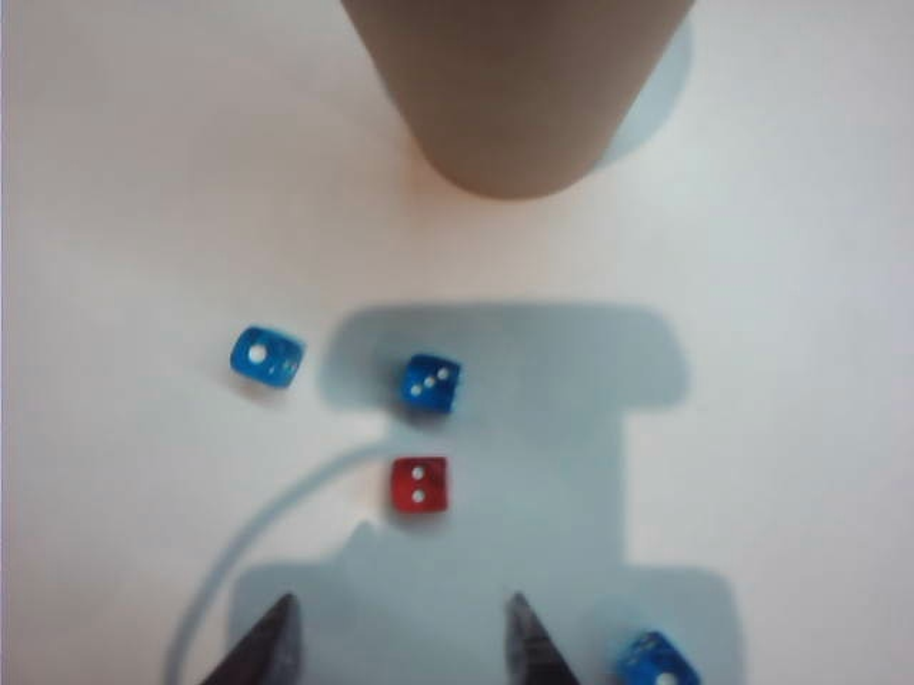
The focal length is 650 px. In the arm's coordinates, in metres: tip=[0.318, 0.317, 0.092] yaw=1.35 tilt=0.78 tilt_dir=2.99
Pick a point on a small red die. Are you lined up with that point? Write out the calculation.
Small red die: at (419, 485)
Going straight down, the gripper lands at: (443, 557)
Gap right in the image ≈ -0.005 m
Gap up in the image ≈ 0.015 m
Image right, in the arm's axes = (cos(yaw), sin(yaw)) = (cos(1.35), sin(1.35)) = (0.219, 0.976)
Image up, in the arm's axes = (-sin(yaw), cos(yaw)) = (-0.976, 0.219)
Move = gap right × image right + gap up × image up = -0.005 × (0.219, 0.976) + 0.015 × (-0.976, 0.219) = (-0.016, -0.002) m
Goal = tip + move = (0.318, 0.317) + (-0.016, -0.002) = (0.302, 0.315) m
Distance to move = √((-0.016)² + (-0.002)²) = 0.016 m
Lined up (within 0.02 m)? 0.016 < 0.02, so yes
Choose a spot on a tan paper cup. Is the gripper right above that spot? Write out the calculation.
Tan paper cup: at (514, 86)
Going straight down, the gripper lands at: (443, 557)
Gap right in the image ≈ 0.015 m
Gap up in the image ≈ 0.078 m
Image right, in the arm's axes = (cos(yaw), sin(yaw)) = (cos(1.35), sin(1.35)) = (0.219, 0.976)
Image up, in the arm's axes = (-sin(yaw), cos(yaw)) = (-0.976, 0.219)
Move = gap right × image right + gap up × image up = 0.015 × (0.219, 0.976) + 0.078 × (-0.976, 0.219) = (-0.073, 0.032) m
Goal = tip + move = (0.318, 0.317) + (-0.073, 0.032) = (0.245, 0.349) m
Distance to move = √((-0.073)² + 0.032²) = 0.080 m
Lined up (within 0.02 m)? 0.080 ≥ 0.02, so no
